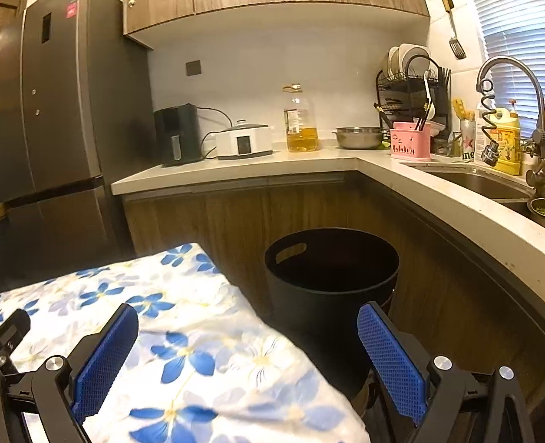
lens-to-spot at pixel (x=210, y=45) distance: 128.1 centimetres.
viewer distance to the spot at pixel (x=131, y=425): 20.9 centimetres.
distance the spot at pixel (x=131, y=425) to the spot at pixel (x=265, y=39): 166.5 centimetres.
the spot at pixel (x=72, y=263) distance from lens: 95.2 centimetres.
